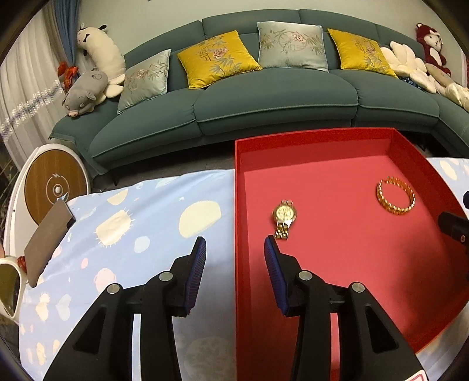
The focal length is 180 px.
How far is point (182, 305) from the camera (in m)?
0.07
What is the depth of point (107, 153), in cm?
78.5
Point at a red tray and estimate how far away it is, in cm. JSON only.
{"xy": [344, 237], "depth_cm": 14.8}
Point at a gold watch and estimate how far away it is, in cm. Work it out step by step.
Pixel: (284, 214)
Edge pixels: (273, 219), (295, 219)
Size in the image = 295 − 273 = 22 px
True size ≈ 2.0 cm
Depth = focal length × true size ÷ size in the image = 180 × 2.0 ÷ 22 = 16.4 cm
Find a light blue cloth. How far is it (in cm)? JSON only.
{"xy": [160, 217], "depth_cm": 21.6}
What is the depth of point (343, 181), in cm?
19.5
